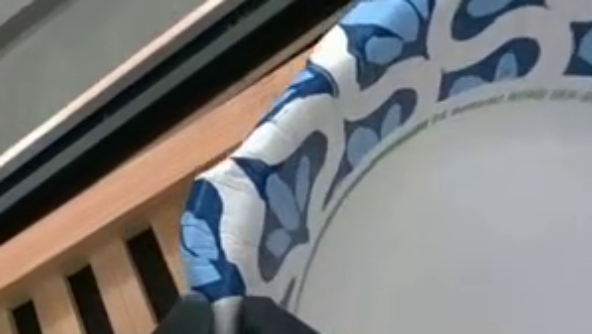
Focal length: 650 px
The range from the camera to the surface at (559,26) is 15.5 centimeters.
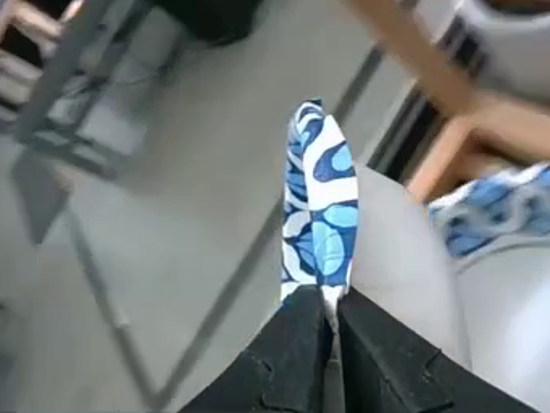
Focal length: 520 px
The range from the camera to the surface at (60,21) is 252.2 centimeters.
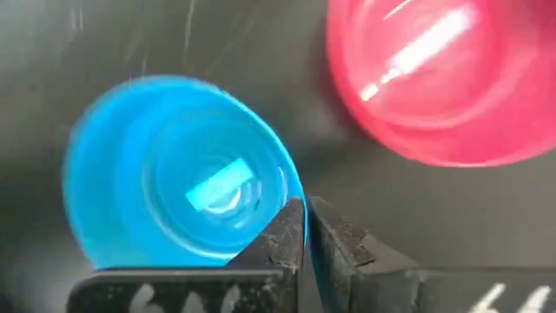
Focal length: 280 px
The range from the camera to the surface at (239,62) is 18.1 centimeters.
